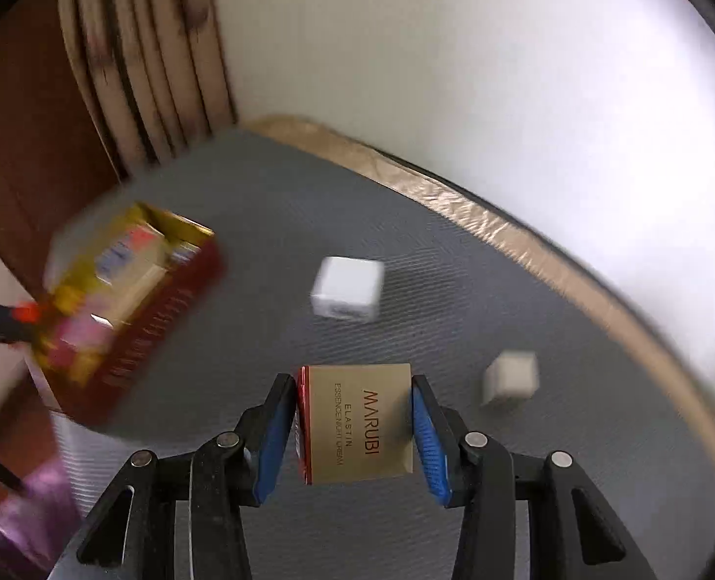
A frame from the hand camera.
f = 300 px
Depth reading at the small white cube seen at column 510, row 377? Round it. 20 centimeters
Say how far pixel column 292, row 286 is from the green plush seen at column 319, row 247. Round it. can't see any green plush
